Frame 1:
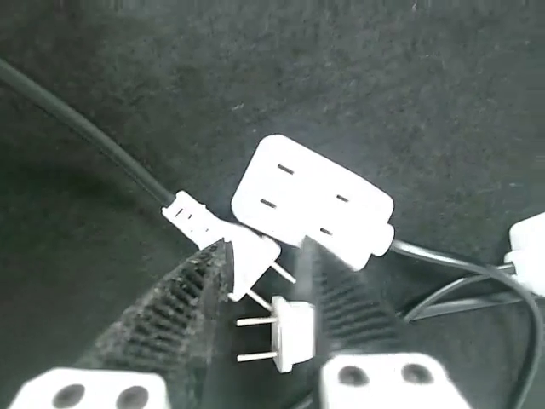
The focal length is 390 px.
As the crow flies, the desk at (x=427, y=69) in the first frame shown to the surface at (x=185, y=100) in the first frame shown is 0.089 metres.
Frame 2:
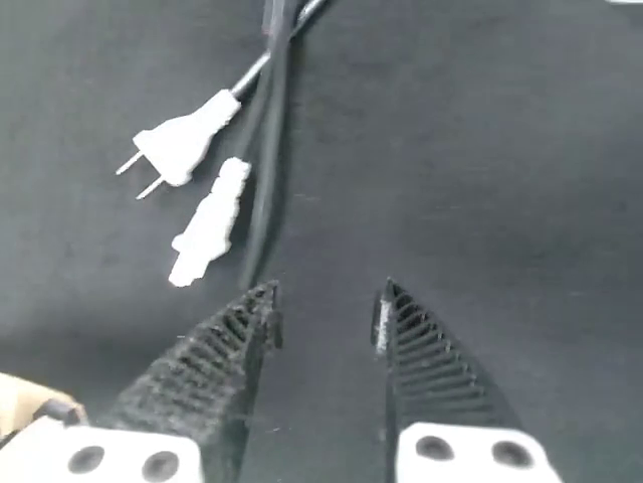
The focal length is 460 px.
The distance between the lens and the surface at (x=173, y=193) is 0.186 metres.
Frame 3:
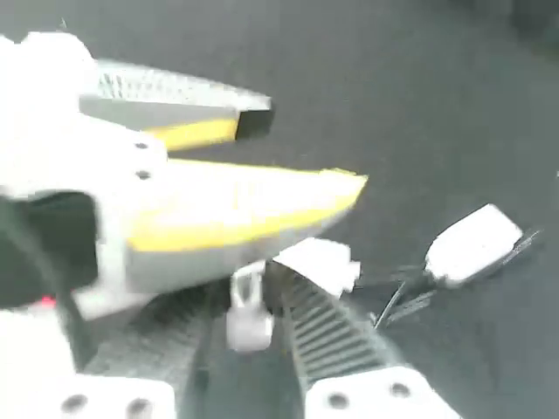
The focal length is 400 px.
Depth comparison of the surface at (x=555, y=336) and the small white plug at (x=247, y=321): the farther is the surface at (x=555, y=336).
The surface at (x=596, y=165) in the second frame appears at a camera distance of 0.161 metres.
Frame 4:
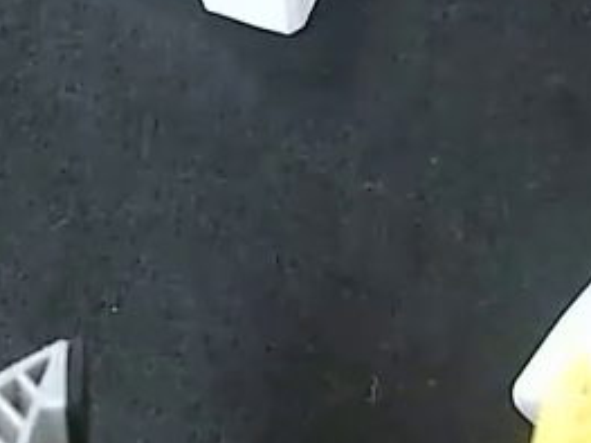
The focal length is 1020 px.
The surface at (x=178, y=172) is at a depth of 0.186 metres.
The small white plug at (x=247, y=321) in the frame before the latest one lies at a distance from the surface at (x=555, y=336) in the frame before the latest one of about 0.227 metres.
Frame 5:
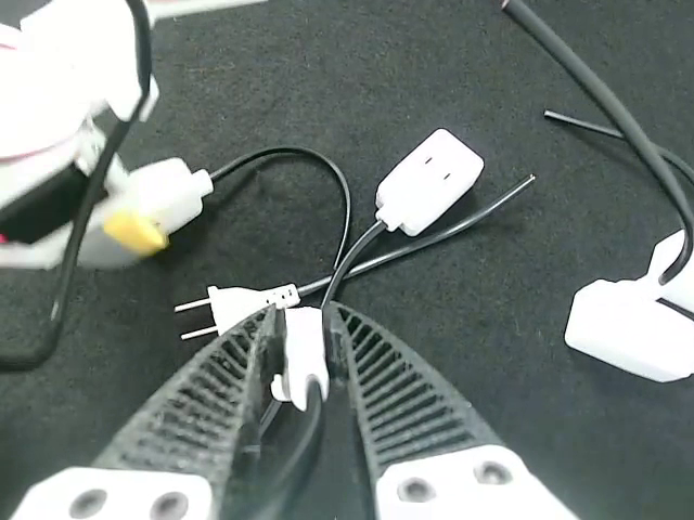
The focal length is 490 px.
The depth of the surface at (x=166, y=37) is 0.277 metres.
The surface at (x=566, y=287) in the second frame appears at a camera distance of 0.169 metres.
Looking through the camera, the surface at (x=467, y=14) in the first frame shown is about 0.145 metres away.
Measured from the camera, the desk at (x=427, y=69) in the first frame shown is 0.144 metres away.
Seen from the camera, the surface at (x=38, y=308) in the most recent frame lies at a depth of 0.213 metres.
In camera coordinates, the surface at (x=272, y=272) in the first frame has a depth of 0.140 metres.
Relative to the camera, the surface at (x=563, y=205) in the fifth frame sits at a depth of 0.256 metres.
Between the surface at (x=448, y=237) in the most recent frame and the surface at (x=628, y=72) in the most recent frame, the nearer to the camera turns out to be the surface at (x=448, y=237) in the most recent frame.
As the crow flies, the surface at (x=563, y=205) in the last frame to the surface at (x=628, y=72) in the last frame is 0.109 metres.
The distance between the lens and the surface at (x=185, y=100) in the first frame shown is 0.131 metres.
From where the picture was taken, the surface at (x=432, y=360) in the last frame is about 0.219 metres away.
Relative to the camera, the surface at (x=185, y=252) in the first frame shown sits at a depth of 0.135 metres.
